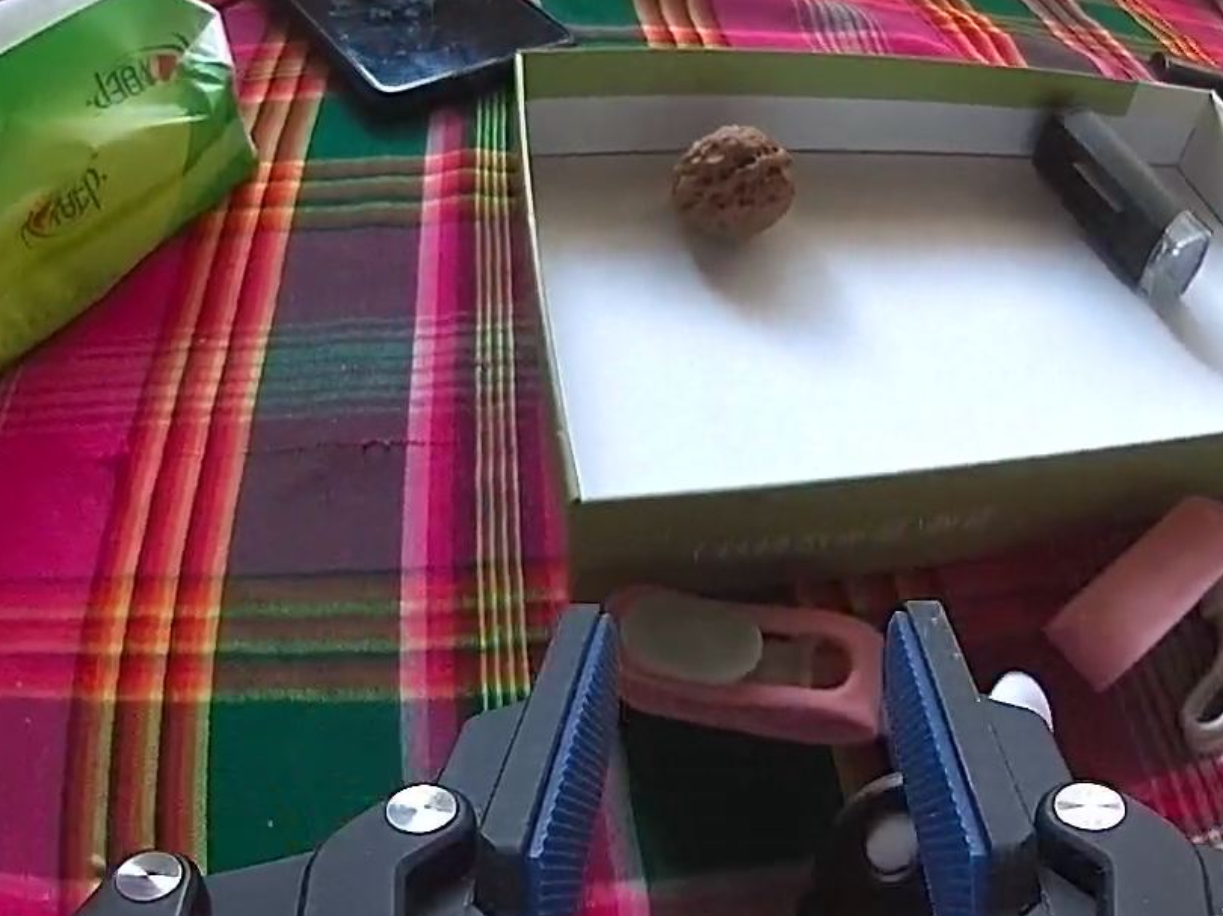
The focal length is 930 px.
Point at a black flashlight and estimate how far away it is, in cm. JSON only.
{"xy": [1122, 219], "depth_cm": 25.6}
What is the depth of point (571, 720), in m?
0.09
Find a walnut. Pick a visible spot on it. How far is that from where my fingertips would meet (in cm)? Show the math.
Where the fingertips would meet: at (747, 636), depth ≈ 13.1 cm
Walnut: at (733, 181), depth ≈ 22.7 cm
Forward = object depth - fingertip depth = 22.7 - 13.1 = 9.6 cm
Right of the fingertips ≈ -0.4 cm
Down from the fingertips ≈ -8.8 cm
Distance = sqrt(forward^2 + right^2 + down^2) = sqrt(9.6^2 + (-0.4)^2 + (-8.8)^2) = 13.0 cm
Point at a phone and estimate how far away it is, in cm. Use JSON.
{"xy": [412, 18], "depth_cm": 28.8}
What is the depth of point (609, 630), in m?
0.11
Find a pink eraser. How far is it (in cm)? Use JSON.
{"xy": [1145, 614], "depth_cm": 16.3}
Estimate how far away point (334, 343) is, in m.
0.20
